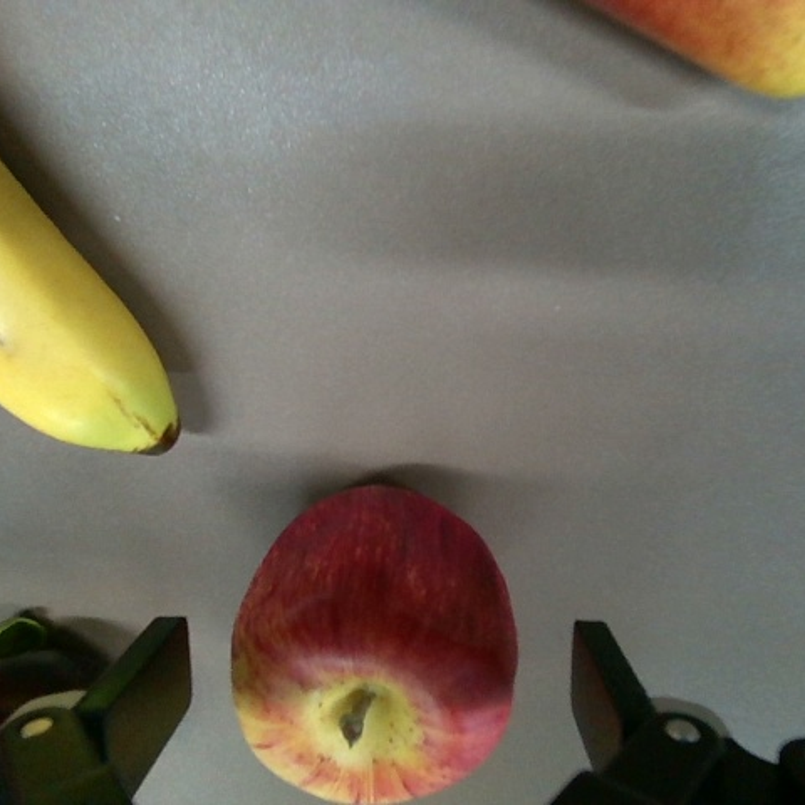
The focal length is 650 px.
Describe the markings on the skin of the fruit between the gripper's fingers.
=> red and yellow streaks
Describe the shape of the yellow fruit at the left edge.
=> It is long and rounded, narrowing to a blunt dark tip.
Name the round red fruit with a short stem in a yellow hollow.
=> an apple
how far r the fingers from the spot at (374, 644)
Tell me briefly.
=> Around 3.4 cm, I'd say.
